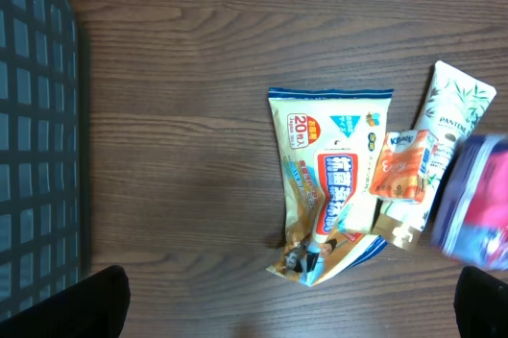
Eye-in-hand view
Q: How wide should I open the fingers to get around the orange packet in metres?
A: Approx. 0.050 meters.
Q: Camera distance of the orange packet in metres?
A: Approx. 0.335 meters.
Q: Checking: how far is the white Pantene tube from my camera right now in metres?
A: Approx. 0.342 meters.
